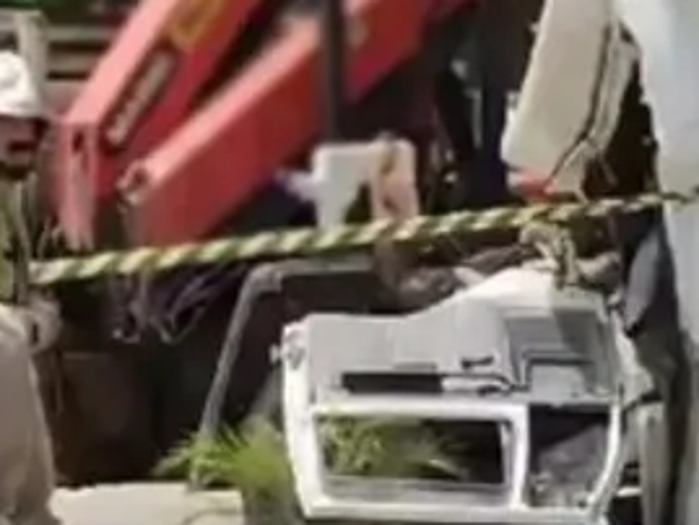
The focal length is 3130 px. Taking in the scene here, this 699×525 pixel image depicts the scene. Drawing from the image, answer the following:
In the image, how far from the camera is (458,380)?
29.4 ft

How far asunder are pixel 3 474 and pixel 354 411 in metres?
3.77

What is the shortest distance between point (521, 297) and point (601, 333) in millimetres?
285

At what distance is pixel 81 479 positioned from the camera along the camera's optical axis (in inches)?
417

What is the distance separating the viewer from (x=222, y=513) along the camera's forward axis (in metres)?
9.74

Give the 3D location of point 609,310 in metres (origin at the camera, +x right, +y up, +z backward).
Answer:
(0.73, -0.14, -8.82)

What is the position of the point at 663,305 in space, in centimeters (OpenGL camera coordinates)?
(86, -12, -862)

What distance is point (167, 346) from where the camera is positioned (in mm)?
10404

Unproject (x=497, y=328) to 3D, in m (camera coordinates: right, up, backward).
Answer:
(0.42, -0.19, -8.98)

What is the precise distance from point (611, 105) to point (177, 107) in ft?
7.16

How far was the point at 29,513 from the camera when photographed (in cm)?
553

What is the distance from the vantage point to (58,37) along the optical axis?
1057 centimetres

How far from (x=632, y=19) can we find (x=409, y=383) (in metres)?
1.53

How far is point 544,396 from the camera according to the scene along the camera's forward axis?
29.0ft

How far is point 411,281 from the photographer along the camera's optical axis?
378 inches

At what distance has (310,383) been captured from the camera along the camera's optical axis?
29.4ft

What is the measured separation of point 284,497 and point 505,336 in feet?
2.57

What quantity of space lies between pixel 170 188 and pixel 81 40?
0.68 metres
